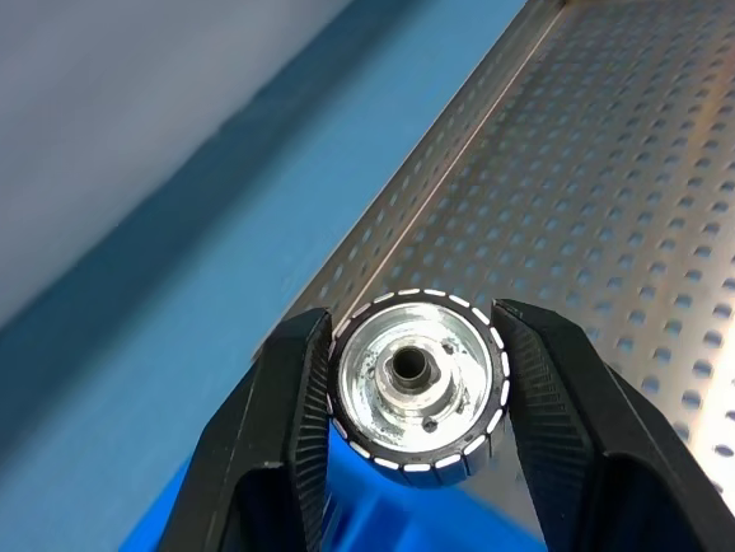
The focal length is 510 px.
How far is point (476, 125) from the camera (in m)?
0.404
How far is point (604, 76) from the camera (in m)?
0.383
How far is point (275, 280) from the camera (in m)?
0.398
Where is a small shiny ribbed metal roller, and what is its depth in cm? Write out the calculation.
Position in the image: (417, 361)
Edge pixels: (419, 289), (419, 486)
Span in the image = 486 − 289 = 197 px
Physical span ≈ 3.8 cm
Distance = focal length × physical span ÷ span in the image = 510 × 3.8 ÷ 197 = 9.8 cm
